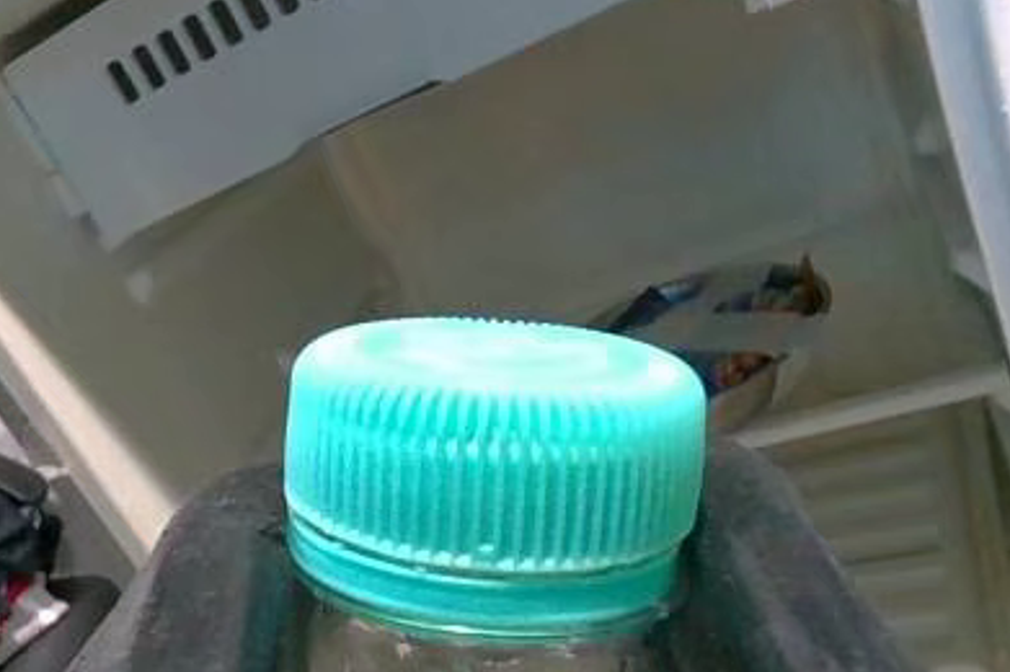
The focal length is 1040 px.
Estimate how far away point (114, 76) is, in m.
0.488
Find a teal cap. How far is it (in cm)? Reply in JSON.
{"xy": [497, 440], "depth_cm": 6.7}
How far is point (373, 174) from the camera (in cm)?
73.8
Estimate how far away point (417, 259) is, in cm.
76.7
